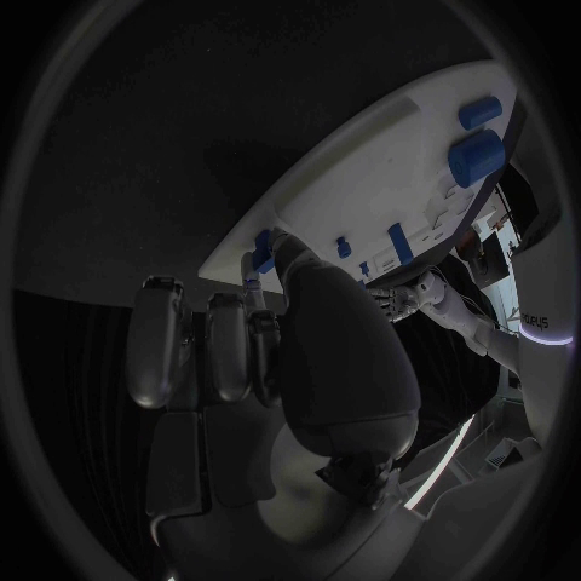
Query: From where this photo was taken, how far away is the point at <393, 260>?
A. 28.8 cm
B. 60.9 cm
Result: A. 28.8 cm
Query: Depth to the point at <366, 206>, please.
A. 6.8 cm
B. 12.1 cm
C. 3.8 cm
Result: B. 12.1 cm
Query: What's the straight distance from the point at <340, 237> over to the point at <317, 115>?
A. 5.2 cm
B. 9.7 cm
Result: B. 9.7 cm
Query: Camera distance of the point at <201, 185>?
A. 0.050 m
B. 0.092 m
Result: B. 0.092 m
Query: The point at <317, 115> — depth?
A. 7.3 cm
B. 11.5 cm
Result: A. 7.3 cm
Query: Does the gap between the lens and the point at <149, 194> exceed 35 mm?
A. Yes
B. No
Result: A. Yes
